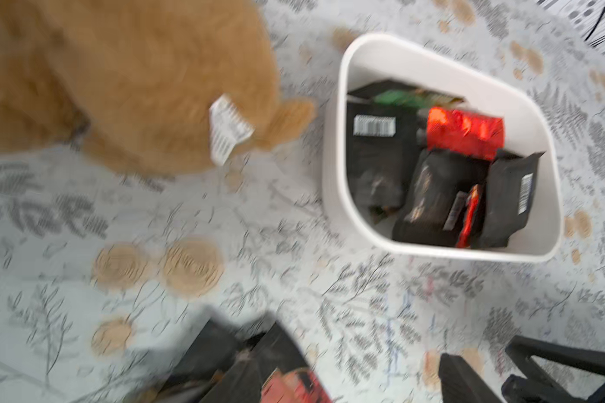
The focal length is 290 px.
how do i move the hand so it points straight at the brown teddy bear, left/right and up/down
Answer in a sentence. The sideways and vertical offset from the gripper's axis to the brown teddy bear is 8.0 centimeters to the left and 9.2 centimeters up.
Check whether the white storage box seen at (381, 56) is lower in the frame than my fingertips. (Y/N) N.
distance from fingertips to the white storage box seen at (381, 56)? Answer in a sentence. The Euclidean distance from the gripper fingertips to the white storage box is 22.4 centimeters.
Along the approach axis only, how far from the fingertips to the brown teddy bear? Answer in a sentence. Along where the gripper points, the separation between its tips and the brown teddy bear is 5.6 centimeters.
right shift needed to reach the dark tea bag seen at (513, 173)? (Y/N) Y
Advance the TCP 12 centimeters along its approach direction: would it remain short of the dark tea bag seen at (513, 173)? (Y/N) Y
